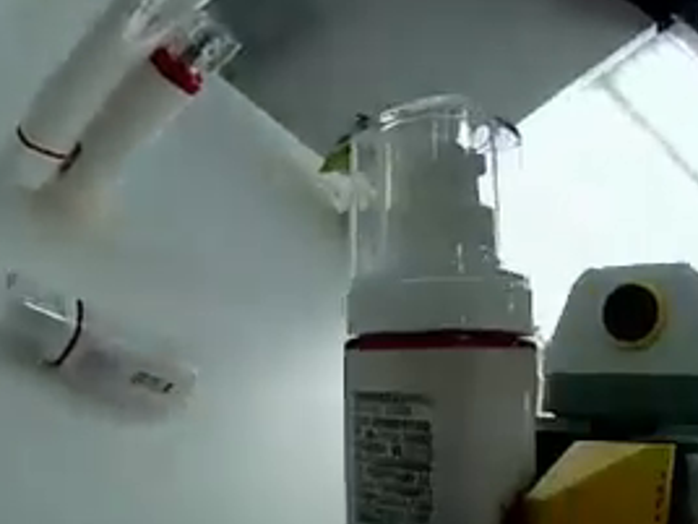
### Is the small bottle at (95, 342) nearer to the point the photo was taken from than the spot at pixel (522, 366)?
No

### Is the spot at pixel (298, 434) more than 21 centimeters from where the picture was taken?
Yes

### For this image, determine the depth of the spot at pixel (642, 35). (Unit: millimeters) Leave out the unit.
2519

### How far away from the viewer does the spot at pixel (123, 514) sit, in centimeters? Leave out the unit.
21.4

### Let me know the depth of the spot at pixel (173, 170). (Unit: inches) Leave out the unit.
23.0

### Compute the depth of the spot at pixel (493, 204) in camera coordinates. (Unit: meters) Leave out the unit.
0.092

